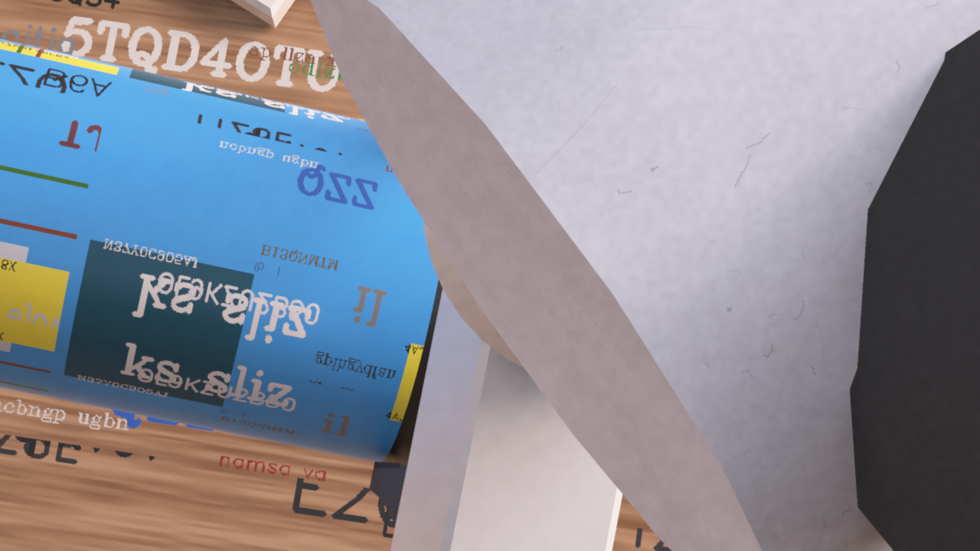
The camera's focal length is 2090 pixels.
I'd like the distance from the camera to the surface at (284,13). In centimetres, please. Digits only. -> 72.4
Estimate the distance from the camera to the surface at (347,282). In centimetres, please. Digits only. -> 44.4
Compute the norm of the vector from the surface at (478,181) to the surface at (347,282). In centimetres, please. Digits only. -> 27.6
